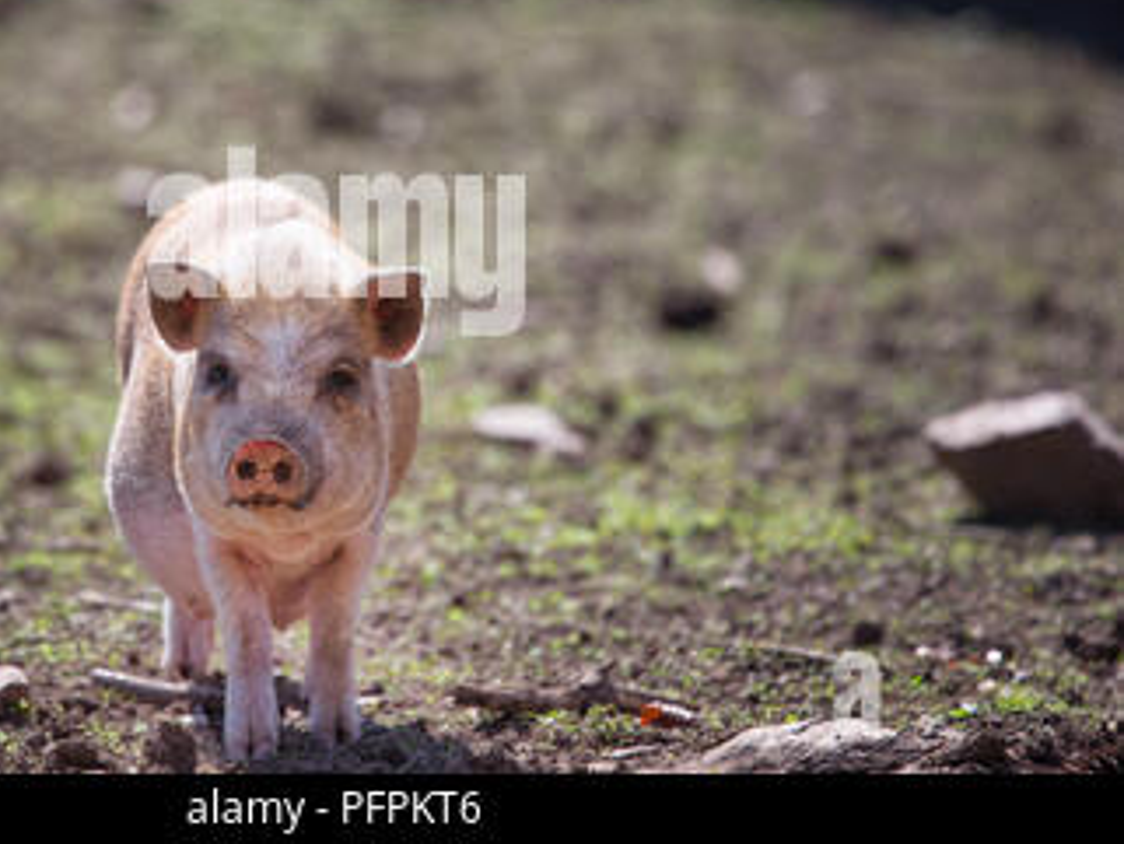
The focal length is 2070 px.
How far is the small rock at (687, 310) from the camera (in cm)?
823.4
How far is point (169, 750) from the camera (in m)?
4.531
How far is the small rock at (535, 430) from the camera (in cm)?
714.8
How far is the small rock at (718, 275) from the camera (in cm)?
870.3
